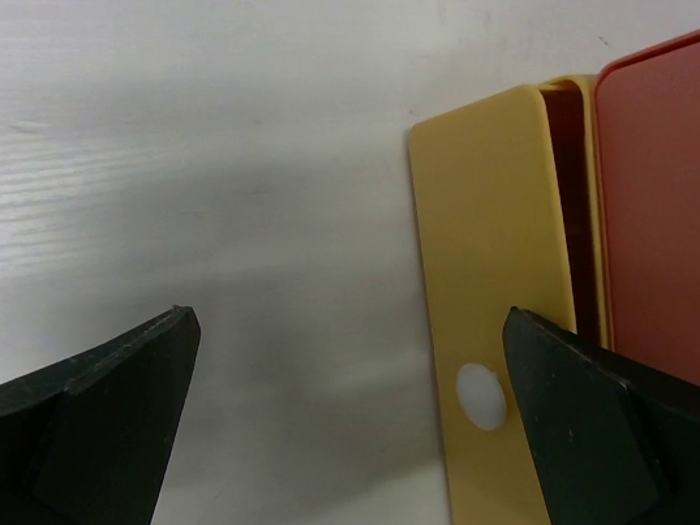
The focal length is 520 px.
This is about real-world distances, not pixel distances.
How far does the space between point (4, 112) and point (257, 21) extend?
0.264 ft

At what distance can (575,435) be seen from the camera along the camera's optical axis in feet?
0.333

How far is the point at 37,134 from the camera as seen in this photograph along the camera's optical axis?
144mm

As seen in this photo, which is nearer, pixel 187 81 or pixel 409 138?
pixel 187 81

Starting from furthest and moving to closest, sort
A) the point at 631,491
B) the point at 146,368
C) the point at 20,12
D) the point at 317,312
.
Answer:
the point at 317,312, the point at 20,12, the point at 146,368, the point at 631,491

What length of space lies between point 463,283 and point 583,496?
82 millimetres

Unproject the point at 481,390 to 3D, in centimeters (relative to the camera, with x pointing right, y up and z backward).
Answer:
(4.3, -4.2, -17.0)

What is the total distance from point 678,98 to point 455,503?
164 mm

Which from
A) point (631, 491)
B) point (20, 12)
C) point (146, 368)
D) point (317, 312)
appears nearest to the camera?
point (631, 491)

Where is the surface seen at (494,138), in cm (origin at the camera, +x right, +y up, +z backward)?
(4.1, 3.5, -14.6)

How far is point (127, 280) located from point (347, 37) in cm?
11.1

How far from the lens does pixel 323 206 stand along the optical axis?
0.181 m

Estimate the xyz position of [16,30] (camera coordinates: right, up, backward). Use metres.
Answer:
(-0.094, 0.065, -0.140)

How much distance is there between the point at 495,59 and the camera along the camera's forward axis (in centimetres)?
20.5

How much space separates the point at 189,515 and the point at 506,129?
6.18 inches

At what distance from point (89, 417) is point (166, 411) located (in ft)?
0.121

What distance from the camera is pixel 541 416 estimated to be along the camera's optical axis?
0.120 meters

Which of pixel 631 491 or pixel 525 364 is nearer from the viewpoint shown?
pixel 631 491

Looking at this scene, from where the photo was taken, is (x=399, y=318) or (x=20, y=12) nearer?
(x=20, y=12)

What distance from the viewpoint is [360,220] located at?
187 mm

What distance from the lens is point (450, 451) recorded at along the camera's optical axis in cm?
19.8

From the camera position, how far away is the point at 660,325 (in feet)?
0.397

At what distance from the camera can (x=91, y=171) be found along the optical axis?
0.494 ft
